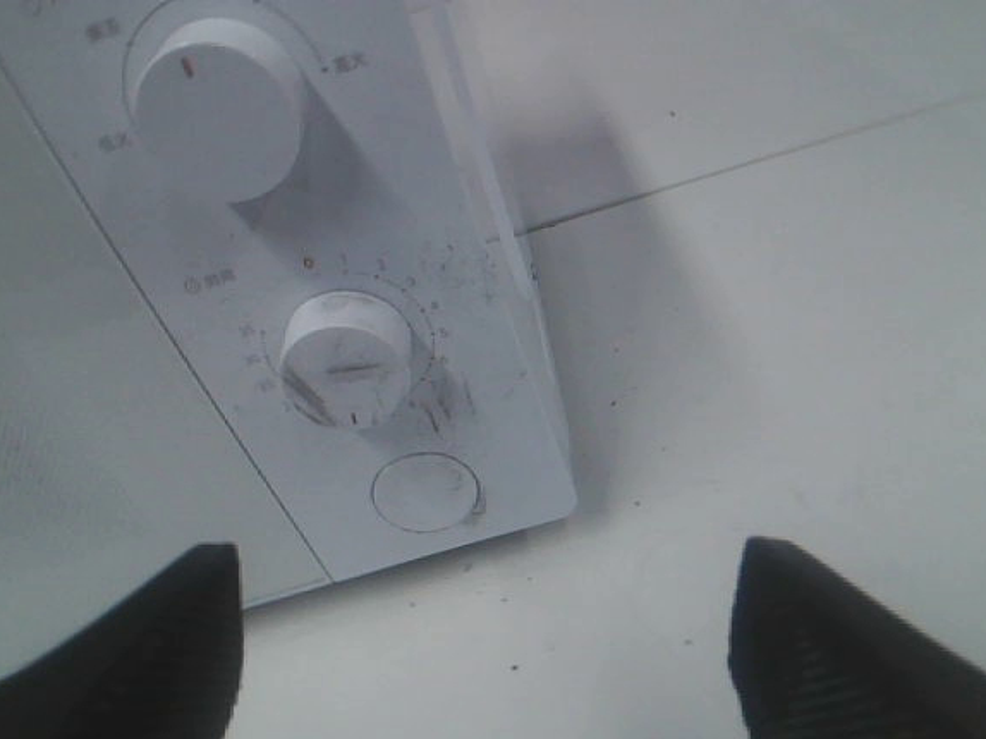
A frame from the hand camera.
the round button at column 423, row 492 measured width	3.5 cm.
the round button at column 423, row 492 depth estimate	27.9 cm.
